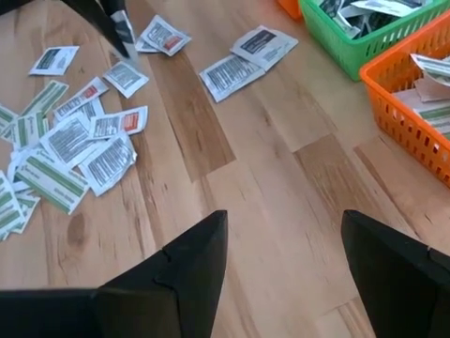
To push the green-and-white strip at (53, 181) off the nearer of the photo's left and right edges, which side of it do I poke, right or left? Right.
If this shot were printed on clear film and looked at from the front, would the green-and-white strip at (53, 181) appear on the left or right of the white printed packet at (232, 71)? Left.
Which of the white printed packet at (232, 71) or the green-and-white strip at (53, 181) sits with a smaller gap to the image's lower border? The green-and-white strip.
